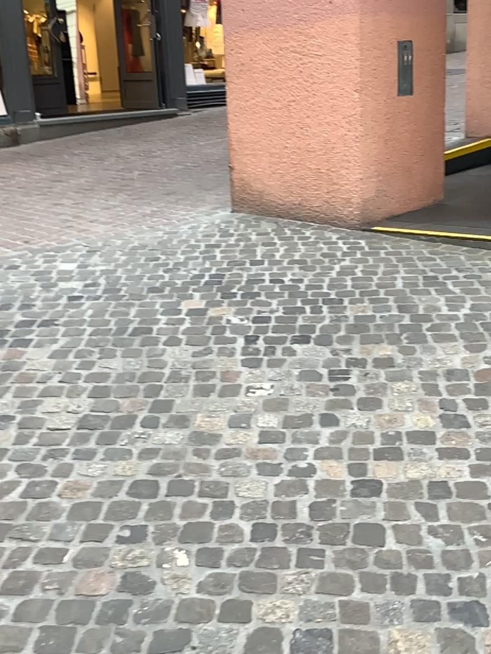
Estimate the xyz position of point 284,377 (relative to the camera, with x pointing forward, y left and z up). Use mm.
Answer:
(3334, -145, -186)

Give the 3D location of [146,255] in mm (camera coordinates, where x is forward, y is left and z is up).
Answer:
(4902, 546, 393)

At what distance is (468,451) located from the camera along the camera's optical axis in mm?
2784

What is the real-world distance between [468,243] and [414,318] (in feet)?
3.61

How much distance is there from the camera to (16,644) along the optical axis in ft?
6.97

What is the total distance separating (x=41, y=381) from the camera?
343 centimetres

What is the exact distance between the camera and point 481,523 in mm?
2433

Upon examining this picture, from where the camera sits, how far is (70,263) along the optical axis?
15.8 feet

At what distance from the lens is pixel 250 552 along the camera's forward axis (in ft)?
7.83

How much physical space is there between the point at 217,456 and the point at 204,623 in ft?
2.49

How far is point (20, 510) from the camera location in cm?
265

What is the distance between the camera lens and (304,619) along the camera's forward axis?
7.00ft

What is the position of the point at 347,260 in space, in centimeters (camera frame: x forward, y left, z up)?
(459, -52, 35)

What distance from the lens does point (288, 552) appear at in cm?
237
